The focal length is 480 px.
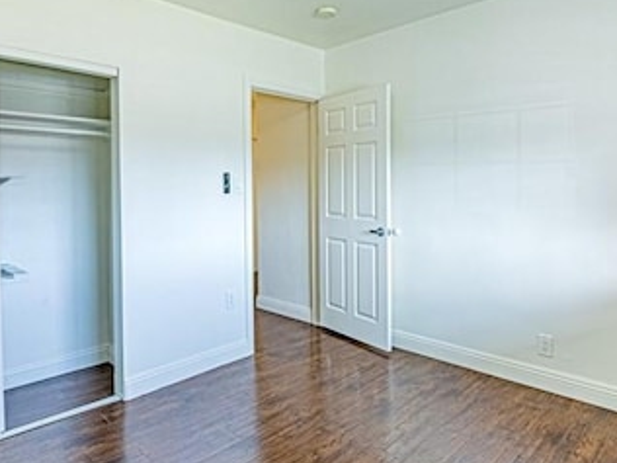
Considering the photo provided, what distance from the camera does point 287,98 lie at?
440 centimetres

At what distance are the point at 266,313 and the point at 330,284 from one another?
105cm

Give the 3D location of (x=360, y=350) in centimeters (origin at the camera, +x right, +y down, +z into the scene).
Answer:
(40, 92, 397)

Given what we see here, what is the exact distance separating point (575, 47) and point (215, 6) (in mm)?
2335

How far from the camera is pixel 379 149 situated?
3730 millimetres

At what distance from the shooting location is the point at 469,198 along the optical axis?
349cm

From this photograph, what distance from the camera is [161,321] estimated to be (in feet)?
10.7

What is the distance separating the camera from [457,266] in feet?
11.9

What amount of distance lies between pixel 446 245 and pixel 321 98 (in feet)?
5.64

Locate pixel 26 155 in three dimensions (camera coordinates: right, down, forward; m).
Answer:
(-1.94, -0.54, 3.22)

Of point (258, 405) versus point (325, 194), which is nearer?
point (258, 405)

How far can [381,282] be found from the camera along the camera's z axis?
3824 millimetres

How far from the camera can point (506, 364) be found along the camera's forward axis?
3.39 meters

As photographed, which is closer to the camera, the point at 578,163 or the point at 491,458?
the point at 491,458

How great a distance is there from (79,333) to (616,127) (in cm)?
382

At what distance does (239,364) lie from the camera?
3674 millimetres

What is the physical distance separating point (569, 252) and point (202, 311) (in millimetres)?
2458

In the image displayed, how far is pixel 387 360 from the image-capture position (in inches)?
148

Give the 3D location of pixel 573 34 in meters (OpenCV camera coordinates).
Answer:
(1.62, -1.22, 2.90)

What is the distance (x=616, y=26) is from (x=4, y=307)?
420 centimetres

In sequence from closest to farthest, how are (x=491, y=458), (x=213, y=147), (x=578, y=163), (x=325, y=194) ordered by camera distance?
(x=491, y=458)
(x=578, y=163)
(x=213, y=147)
(x=325, y=194)

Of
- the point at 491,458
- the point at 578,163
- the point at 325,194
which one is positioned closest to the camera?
the point at 491,458
